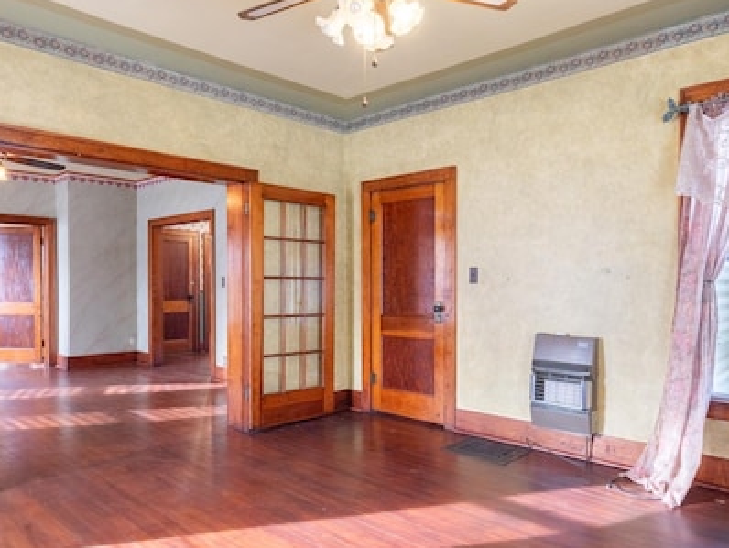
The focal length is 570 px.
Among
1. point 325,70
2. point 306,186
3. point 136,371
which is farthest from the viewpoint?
point 136,371

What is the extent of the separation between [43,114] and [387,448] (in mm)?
3305

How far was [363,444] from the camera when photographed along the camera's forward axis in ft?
14.4

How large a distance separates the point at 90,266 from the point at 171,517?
6.13 metres

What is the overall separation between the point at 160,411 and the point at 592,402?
390cm

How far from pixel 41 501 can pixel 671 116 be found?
4454mm

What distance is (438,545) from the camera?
2674 millimetres

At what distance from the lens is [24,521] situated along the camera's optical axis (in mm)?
2870

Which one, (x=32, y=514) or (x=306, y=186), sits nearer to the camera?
(x=32, y=514)

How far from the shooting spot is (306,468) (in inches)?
149

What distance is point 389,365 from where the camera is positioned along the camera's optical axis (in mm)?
5363

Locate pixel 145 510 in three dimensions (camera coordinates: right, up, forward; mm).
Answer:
(-1205, -1300, 3026)

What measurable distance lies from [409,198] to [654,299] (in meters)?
2.27

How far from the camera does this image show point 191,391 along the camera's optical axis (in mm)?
6481

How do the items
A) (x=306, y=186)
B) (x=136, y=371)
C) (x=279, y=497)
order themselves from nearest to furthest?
1. (x=279, y=497)
2. (x=306, y=186)
3. (x=136, y=371)

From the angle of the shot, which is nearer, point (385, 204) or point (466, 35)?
point (466, 35)

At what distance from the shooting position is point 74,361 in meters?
7.92

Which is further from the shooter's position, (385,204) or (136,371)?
(136,371)

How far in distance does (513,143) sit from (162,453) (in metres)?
3.56

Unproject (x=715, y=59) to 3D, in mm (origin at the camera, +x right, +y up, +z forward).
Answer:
(2132, 1298, 3585)

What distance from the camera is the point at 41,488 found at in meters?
3.34

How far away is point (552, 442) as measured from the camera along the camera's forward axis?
4206 millimetres

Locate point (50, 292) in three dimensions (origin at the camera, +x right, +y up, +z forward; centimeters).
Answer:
(-460, -28, 818)
